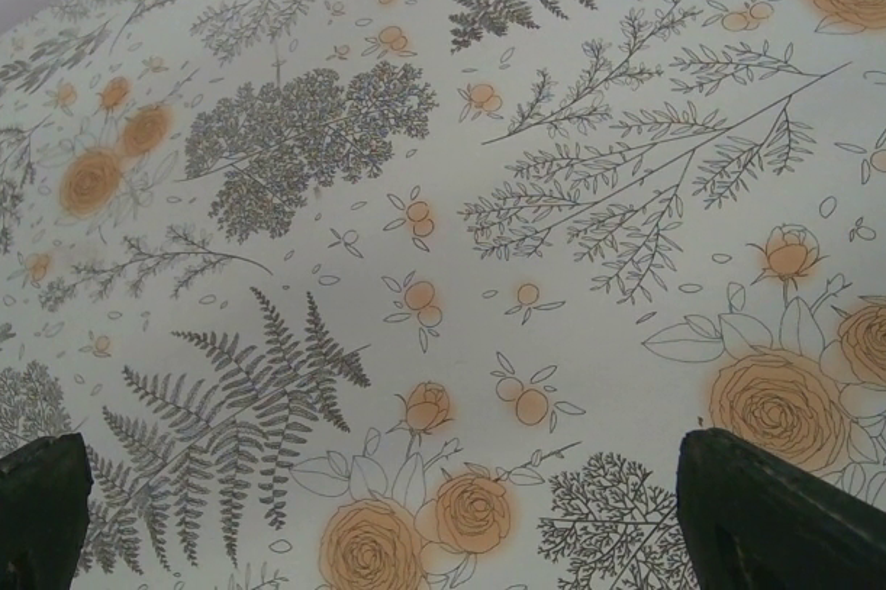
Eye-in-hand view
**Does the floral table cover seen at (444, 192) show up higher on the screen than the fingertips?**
yes

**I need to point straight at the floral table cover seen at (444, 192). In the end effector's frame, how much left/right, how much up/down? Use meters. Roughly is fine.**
right 0.03 meters; down 0.02 meters

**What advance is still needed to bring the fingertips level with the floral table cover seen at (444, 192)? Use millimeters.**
180 millimeters

